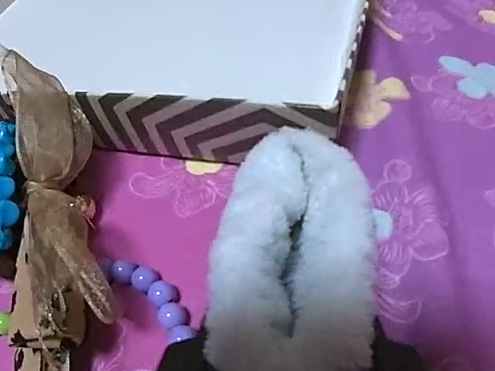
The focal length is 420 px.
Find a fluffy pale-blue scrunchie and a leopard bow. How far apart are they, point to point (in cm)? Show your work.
Fluffy pale-blue scrunchie: at (298, 273), depth ≈ 9.4 cm
Leopard bow: at (49, 321), depth ≈ 10.4 cm
Gap across the image ≈ 7.3 cm
Depth gap = 10.4 − 9.4 = 1.0 cm
Straight-line distance = √(gap across the image² + depth gap²) = √(7.3² + 1.0²) = 7.4 cm
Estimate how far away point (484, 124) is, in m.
0.18
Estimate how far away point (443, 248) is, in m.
0.14
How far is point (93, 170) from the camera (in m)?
0.18
